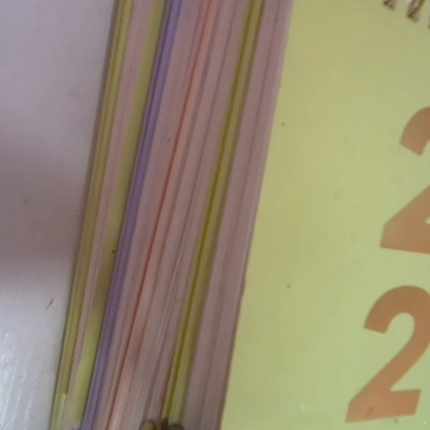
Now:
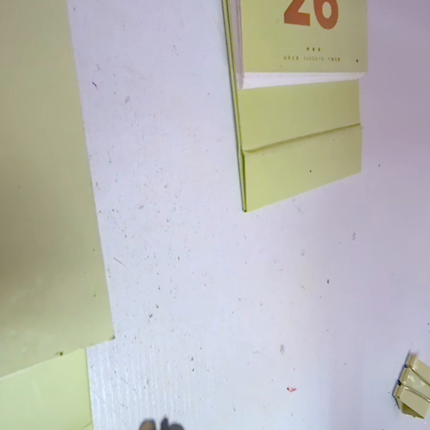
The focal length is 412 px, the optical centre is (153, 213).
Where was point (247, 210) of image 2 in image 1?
hidden
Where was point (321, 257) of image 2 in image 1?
hidden
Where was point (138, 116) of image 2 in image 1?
hidden
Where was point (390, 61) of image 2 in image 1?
out of view
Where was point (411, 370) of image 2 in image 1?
out of view
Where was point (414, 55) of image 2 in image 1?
out of view
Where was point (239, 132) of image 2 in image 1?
hidden
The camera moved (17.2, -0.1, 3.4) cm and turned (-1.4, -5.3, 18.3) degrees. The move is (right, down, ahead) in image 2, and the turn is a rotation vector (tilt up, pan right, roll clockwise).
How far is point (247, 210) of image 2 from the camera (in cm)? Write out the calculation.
In image 1: hidden, so can't triangulate
Depth ≈ 27.7 cm
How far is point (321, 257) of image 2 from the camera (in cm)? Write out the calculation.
In image 1: hidden, so can't triangulate
Depth ≈ 33.4 cm
